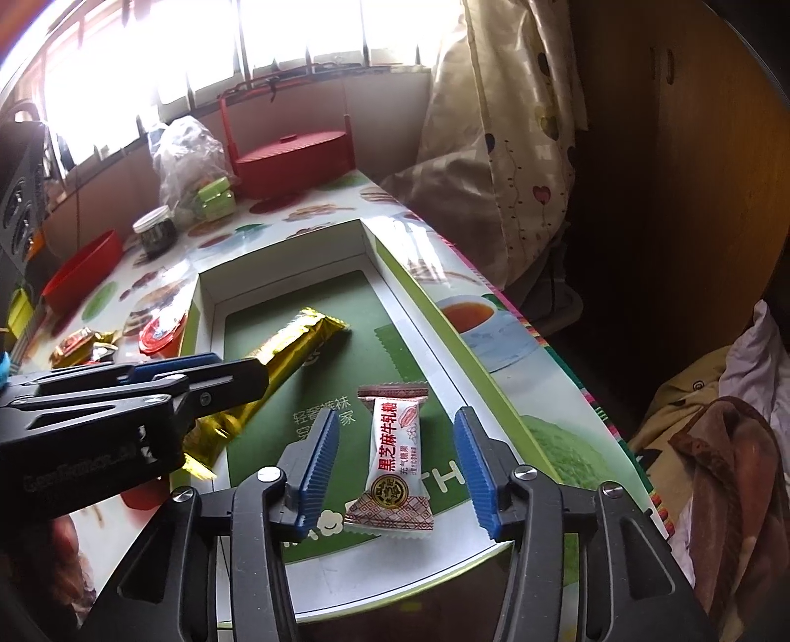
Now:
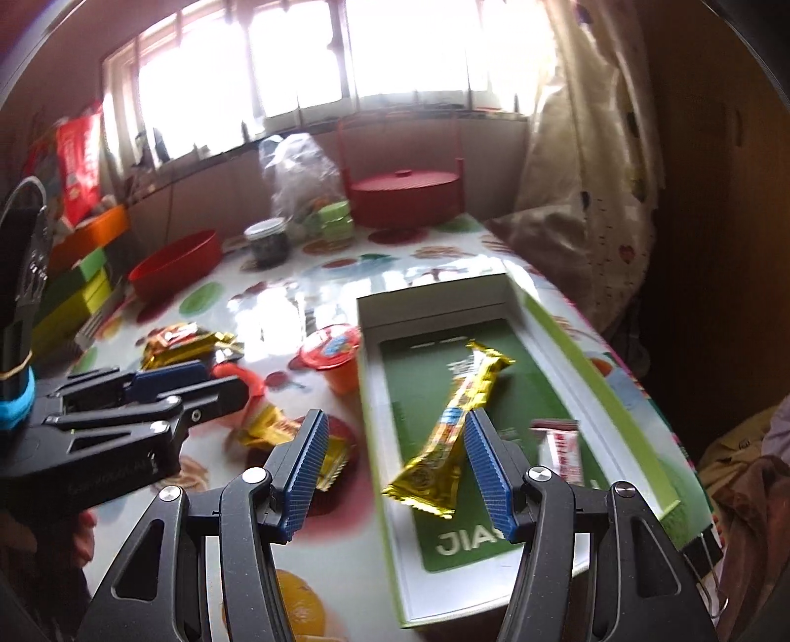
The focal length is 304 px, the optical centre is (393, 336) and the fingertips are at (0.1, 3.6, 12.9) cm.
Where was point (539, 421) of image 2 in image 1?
[368, 388]
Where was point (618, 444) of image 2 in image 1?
[487, 412]
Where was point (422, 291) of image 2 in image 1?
[265, 253]
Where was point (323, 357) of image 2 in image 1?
[153, 341]
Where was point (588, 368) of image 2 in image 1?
[438, 315]
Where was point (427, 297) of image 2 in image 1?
[273, 259]
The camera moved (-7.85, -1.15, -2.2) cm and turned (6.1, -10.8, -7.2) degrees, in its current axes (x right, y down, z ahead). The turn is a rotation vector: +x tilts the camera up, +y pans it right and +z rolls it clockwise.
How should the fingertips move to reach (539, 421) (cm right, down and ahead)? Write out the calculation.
Same point in image 1: (368, 388)
Lens distortion: too large to triangulate
Estimated depth ≈ 16.6 cm
Right of the camera ≈ 8.9 cm
Down from the camera ≈ 5.2 cm
From the fingertips = (right, down, depth) - fingertips = (8.9, 5.2, 16.6) - (0.1, 3.6, 12.9) = (8.8, 1.6, 3.7) cm
Between the fingers? no
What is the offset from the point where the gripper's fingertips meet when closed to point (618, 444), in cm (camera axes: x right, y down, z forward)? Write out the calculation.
Same point in image 1: (487, 412)
Lens distortion: too large to triangulate
Estimated depth ≈ 14.6 cm
Right of the camera ≈ 14.4 cm
Down from the camera ≈ 6.9 cm
From the fingertips = (right, down, depth) - fingertips = (14.4, 6.9, 14.6) - (0.1, 3.6, 12.9) = (14.3, 3.3, 1.7) cm
Between the fingers? no
